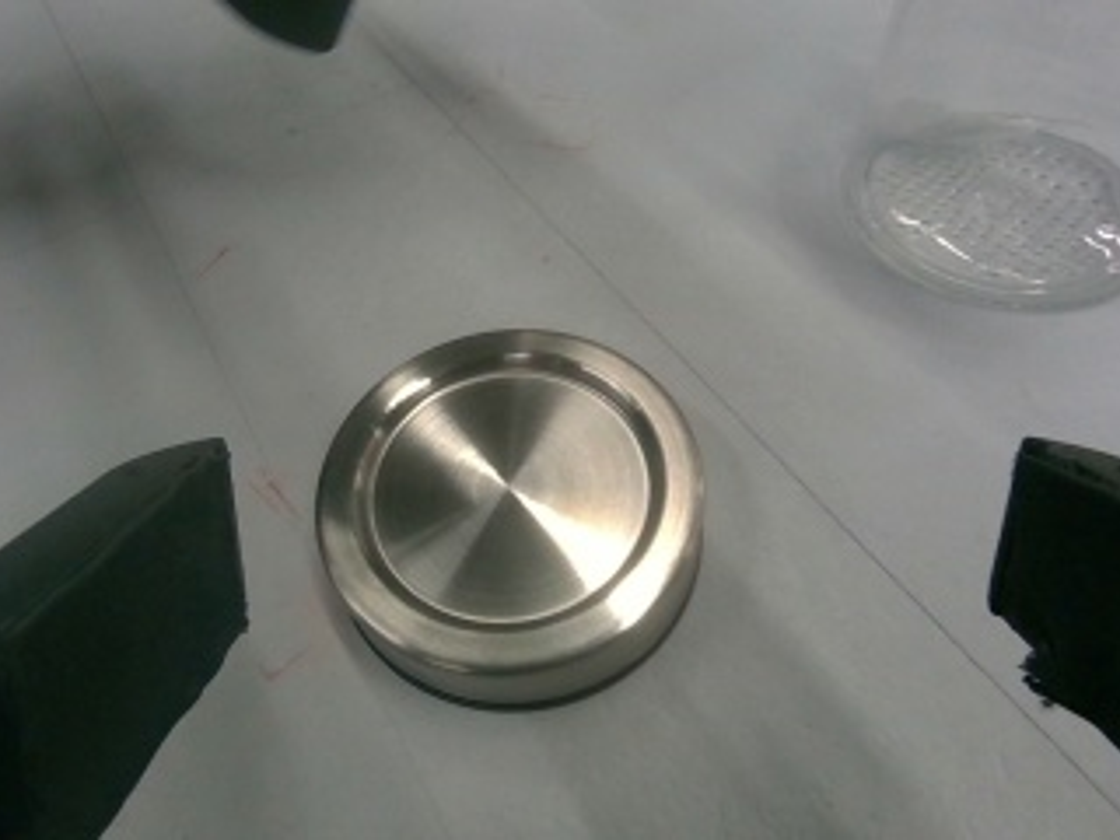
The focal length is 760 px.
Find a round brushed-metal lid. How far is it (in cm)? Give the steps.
Position in the image: (512, 477)
Edge pixels: (320, 516), (698, 516)
Apparent size = 698 - 320 = 378 px
True size ~ 6.9 cm
Depth = focal length * true size / apparent size = 760 * 6.9 / 378 = 13.9 cm
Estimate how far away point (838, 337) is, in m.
0.17
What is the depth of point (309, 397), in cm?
17.8
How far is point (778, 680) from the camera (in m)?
0.14
